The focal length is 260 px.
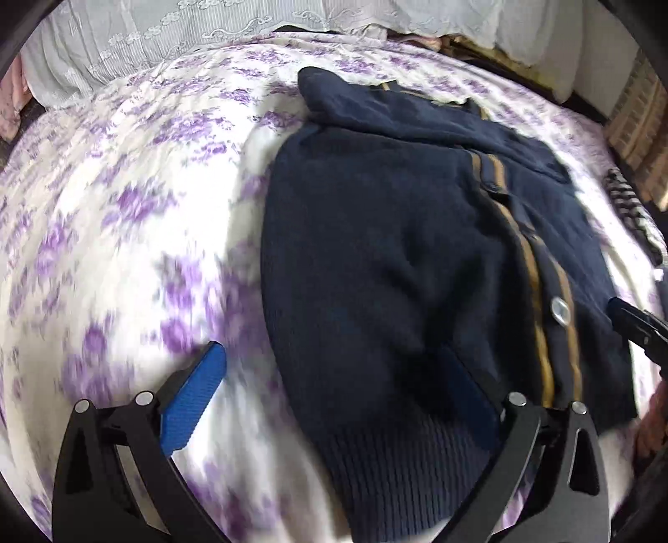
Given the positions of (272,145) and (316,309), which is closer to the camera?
(316,309)

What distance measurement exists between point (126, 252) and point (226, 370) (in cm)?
8.4

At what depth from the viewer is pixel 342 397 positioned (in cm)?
9.4

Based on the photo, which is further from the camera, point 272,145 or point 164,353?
point 272,145

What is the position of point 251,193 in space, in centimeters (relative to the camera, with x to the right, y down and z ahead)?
(-5.0, -5.1, 15.1)

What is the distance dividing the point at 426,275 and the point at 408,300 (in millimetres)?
17

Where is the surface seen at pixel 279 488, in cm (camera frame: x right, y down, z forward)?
(-2.1, 8.8, 7.6)

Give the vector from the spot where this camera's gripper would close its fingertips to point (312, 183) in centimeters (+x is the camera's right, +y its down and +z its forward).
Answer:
(-1.1, -8.9, 1.7)

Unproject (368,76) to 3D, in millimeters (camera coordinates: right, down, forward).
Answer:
(59, -315, 316)

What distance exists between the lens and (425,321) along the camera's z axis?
0.364ft

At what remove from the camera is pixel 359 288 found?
11.6cm

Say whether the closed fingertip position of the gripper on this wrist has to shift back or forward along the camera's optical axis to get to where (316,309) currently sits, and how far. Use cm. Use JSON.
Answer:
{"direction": "back", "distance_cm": 2.1}

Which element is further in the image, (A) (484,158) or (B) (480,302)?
(A) (484,158)

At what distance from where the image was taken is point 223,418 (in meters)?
0.087

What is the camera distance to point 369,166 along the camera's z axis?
0.519 ft

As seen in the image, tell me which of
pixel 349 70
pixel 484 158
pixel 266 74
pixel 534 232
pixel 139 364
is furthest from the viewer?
pixel 349 70

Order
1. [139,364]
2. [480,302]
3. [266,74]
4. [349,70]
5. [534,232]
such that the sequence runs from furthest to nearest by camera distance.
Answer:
[349,70] → [266,74] → [534,232] → [480,302] → [139,364]

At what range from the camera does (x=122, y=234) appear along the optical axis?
0.363ft

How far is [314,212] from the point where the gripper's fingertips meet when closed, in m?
0.069

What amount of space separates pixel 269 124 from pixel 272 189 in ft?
0.356

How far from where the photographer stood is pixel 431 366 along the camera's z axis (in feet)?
0.333

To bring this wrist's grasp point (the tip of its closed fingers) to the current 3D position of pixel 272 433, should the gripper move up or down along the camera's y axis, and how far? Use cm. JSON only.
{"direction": "down", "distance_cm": 3.0}

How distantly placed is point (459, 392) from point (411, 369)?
2.5 cm

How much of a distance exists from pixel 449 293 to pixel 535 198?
0.157 m

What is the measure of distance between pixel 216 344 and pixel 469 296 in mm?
120

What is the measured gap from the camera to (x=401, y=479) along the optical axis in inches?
3.10

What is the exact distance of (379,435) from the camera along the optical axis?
0.087m
